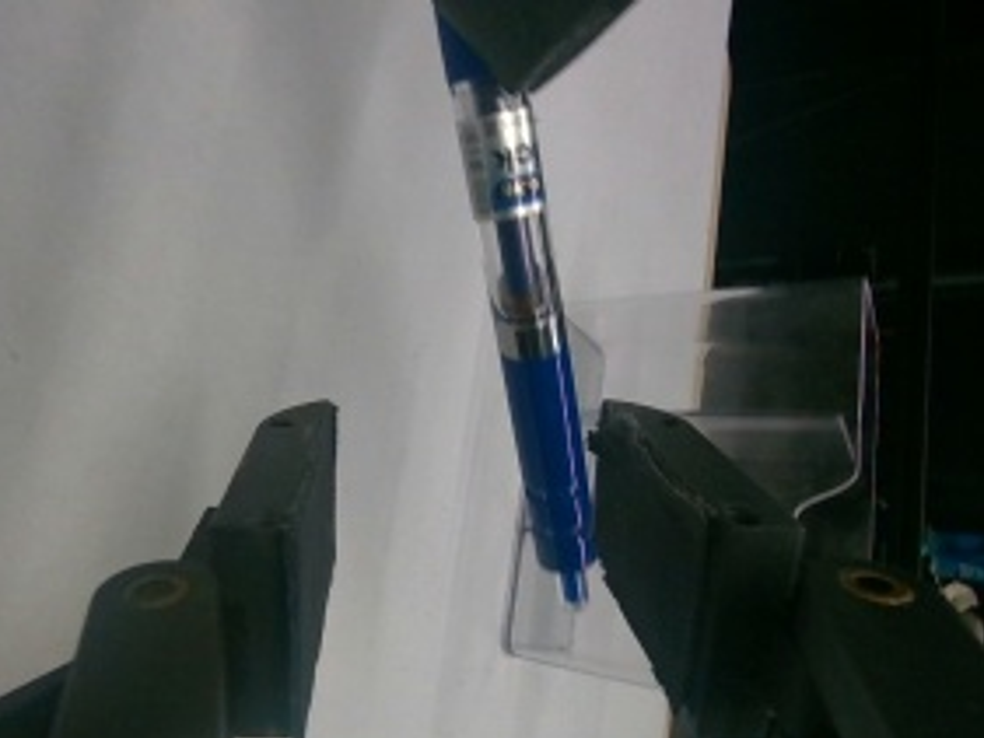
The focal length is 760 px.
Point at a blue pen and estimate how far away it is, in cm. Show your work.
Pixel: (495, 117)
Opposite edges: (495, 314), (557, 302)
Size in pixels = sqrt((557 - 495)**2 + (314 - 302)**2) = 63 px
Real size ~ 1.0 cm
Depth = focal length * real size / size in pixels = 760 * 1.0 / 63 = 12.1 cm
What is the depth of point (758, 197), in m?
1.442
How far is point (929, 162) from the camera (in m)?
1.082
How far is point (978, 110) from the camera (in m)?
1.198
